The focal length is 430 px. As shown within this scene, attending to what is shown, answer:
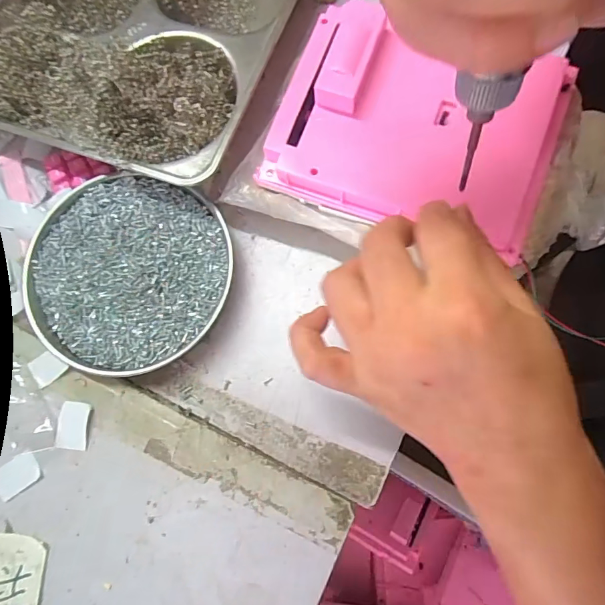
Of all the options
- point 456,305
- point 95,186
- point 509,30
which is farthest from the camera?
point 95,186

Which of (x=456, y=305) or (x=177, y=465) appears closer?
(x=456, y=305)

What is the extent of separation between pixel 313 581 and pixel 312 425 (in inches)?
3.40

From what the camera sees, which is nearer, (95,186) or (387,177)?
(387,177)

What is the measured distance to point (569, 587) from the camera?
6.70 inches

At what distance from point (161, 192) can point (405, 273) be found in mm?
194

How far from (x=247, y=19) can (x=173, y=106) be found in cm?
11.8

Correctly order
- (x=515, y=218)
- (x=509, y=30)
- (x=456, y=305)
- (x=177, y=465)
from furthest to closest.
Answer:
1. (x=177, y=465)
2. (x=515, y=218)
3. (x=456, y=305)
4. (x=509, y=30)

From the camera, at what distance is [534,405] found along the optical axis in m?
0.163

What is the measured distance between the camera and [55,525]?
266mm

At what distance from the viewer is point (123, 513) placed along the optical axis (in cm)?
26.5

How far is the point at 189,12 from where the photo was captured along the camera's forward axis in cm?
32.3

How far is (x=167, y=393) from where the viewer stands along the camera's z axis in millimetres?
286

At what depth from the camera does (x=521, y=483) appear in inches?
6.73

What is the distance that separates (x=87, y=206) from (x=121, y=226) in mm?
26

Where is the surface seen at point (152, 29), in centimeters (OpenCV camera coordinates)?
(-10.5, -19.2, 30.4)

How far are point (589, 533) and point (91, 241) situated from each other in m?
0.313

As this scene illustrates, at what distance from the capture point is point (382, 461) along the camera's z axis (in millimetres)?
265

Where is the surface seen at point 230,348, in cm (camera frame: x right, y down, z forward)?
(-4.8, 3.1, 29.0)

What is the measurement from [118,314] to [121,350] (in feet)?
0.085

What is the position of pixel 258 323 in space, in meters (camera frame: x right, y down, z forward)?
(-0.030, 0.014, 0.292)

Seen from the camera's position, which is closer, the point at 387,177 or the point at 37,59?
the point at 387,177

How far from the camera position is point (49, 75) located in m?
0.294
